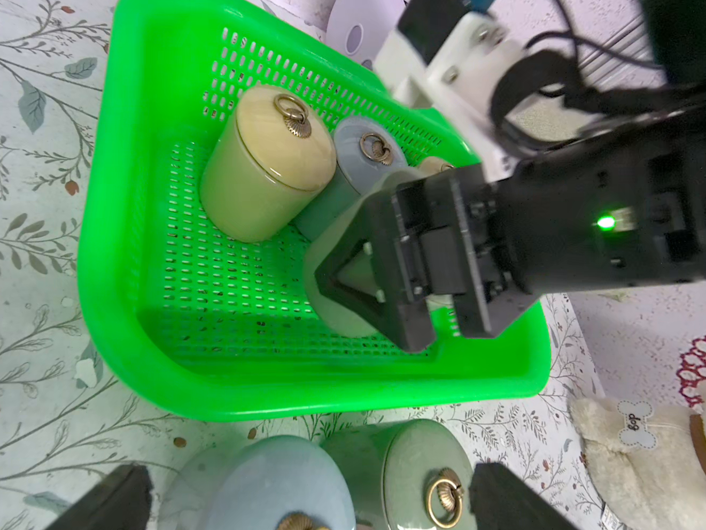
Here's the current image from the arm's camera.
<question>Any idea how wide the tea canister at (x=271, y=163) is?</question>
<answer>77 millimetres</answer>
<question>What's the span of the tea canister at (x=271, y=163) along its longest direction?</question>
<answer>108 millimetres</answer>
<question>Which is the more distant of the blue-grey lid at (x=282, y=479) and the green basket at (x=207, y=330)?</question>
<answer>the green basket</answer>
